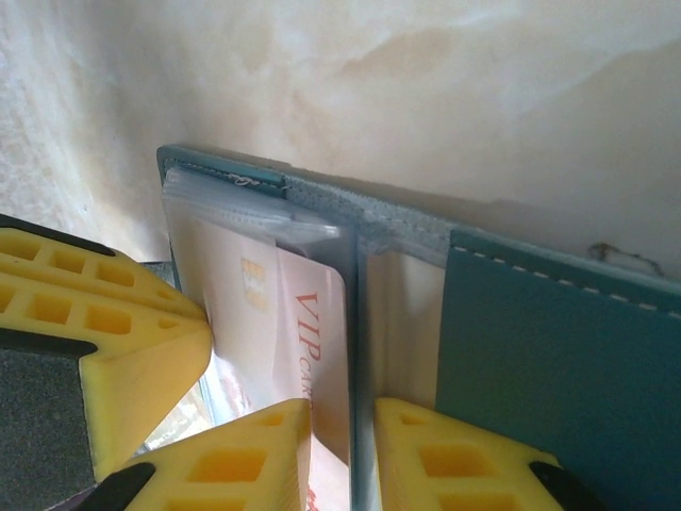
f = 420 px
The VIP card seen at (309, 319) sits nine centimetres from the camera.
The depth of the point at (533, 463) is six centimetres.
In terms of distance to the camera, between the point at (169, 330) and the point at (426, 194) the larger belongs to the point at (169, 330).
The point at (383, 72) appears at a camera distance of seven centimetres.
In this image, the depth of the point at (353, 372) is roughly nine centimetres.
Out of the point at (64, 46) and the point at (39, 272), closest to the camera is the point at (39, 272).
